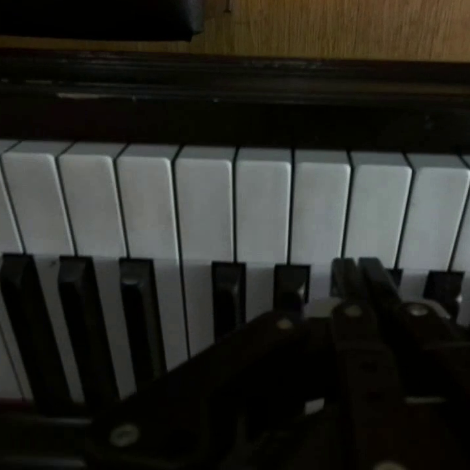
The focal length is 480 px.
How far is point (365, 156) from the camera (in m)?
0.196
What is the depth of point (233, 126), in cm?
19.9
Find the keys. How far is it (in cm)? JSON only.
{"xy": [262, 209], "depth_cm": 19.6}
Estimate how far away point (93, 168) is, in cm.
19.1
